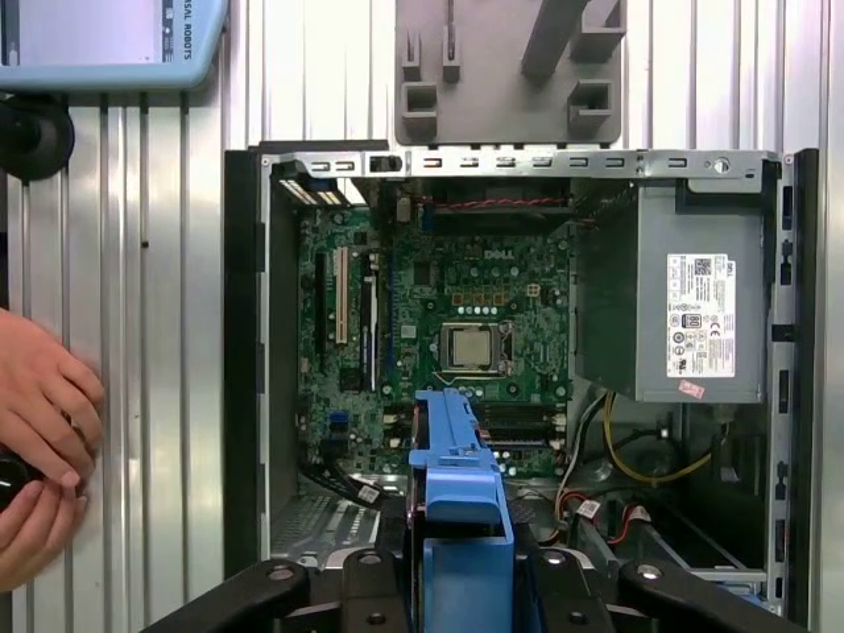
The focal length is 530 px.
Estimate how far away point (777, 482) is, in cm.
31.9
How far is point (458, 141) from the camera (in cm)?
48.4
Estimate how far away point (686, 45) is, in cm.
47.8
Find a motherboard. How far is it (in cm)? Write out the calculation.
Location: (412, 306)
Opposite edges: (299, 335), (567, 339)
Span in pixels = √((567 - 299)² + (339 - 335)²) = 268 px
Real span ≈ 24.4 cm
Depth = focal length · real span / span in pixels = 530 · 24.4 / 268 = 48.3 cm
